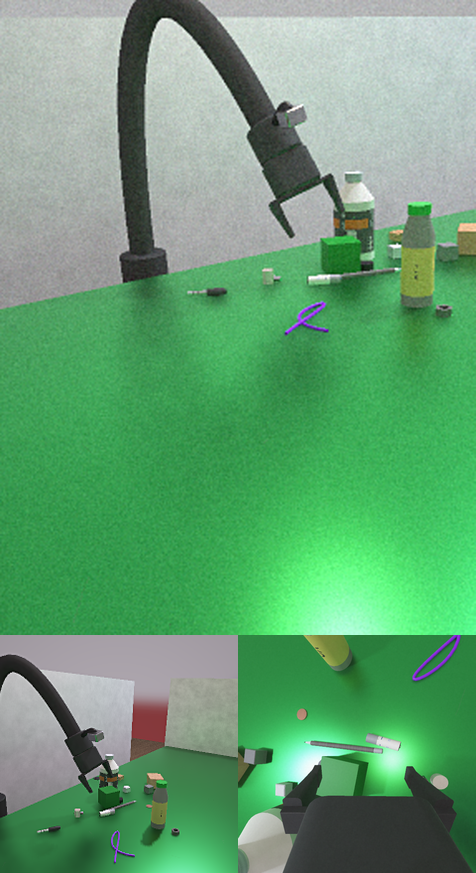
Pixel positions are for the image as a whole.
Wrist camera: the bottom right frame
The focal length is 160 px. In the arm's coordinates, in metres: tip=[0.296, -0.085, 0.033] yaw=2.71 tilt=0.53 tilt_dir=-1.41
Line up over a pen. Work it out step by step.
Pen: at (346, 747)
Going straight down, the gripper lands at: (377, 765)
Gap right in the picture ≈ -0.050 m
Gap up in the picture ≈ 0.029 m
Picture right, in the arm's axes = (cos(yaw), sin(yaw)) = (cos(2.71), sin(2.71)) = (-0.908, 0.418)
Picture up, in the arm's axes = (-sin(yaw), cos(yaw)) = (-0.418, -0.908)
Move = gap right × picture right + gap up × picture up = -0.050 × (-0.908, 0.418) + 0.029 × (-0.418, -0.908) = (0.033, -0.047) m
New position = tip + move = (0.296, -0.085) + (0.033, -0.047) = (0.329, -0.132) m
Length of the move = √(0.033² + (-0.047)²) = 0.057 m
Lined up to begin with (within 0.02 m)? 0.057 ≥ 0.02, so no
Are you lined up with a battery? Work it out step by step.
Battery: at (383, 741)
Going straight down, the gripper lands at: (377, 765)
Gap right in the picture ≈ 0.010 m
Gap up in the picture ≈ 0.036 m
Picture right, in the arm's axes = (cos(yaw), sin(yaw)) = (cos(2.71), sin(2.71)) = (-0.908, 0.418)
Picture up, in the arm's axes = (-sin(yaw), cos(yaw)) = (-0.418, -0.908)
Move = gap right × picture right + gap up × picture up = 0.010 × (-0.908, 0.418) + 0.036 × (-0.418, -0.908) = (-0.024, -0.029) m
New position = tip + move = (0.296, -0.085) + (-0.024, -0.029) = (0.272, -0.114) m
Length of the move = √((-0.024)² + (-0.029)²) = 0.038 m
Lined up (within 0.02 m)? 0.038 ≥ 0.02, so no
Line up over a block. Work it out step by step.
Block: at (342, 776)
Going straight down, the gripper lands at: (377, 765)
Gap right in the picture ≈ -0.038 m
Gap up in the picture ≈ -0.012 m
Picture right, in the arm's axes = (cos(yaw), sin(yaw)) = (cos(2.71), sin(2.71)) = (-0.908, 0.418)
Picture up, in the arm's axes = (-sin(yaw), cos(yaw)) = (-0.418, -0.908)
Move = gap right × picture right + gap up × picture up = -0.038 × (-0.908, 0.418) + (-0.012) × (-0.418, -0.908) = (0.040, -0.005) m
New position = tip + move = (0.296, -0.085) + (0.040, -0.005) = (0.336, -0.090) m
Length of the move = √(0.040² + (-0.005)²) = 0.040 m
Lined up to begin with (within 0.02 m)? 0.040 ≥ 0.02, so no
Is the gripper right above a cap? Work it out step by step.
Cap: at (439, 781)
Going straight down, the gripper lands at: (377, 765)
Gap right in the picture ≈ 0.081 m
Gap up in the picture ≈ -0.015 m
Picture right, in the arm's axes = (cos(yaw), sin(yaw)) = (cos(2.71), sin(2.71)) = (-0.908, 0.418)
Picture up, in the arm's axes = (-sin(yaw), cos(yaw)) = (-0.418, -0.908)
Move = gap right × picture right + gap up × picture up = 0.081 × (-0.908, 0.418) + (-0.015) × (-0.418, -0.908) = (-0.067, 0.047) m
New position = tip + move = (0.296, -0.085) + (-0.067, 0.047) = (0.229, -0.038) m
Length of the move = √((-0.067)² + 0.047²) = 0.082 m
Lined up (within 0.02 m)? 0.082 ≥ 0.02, so no
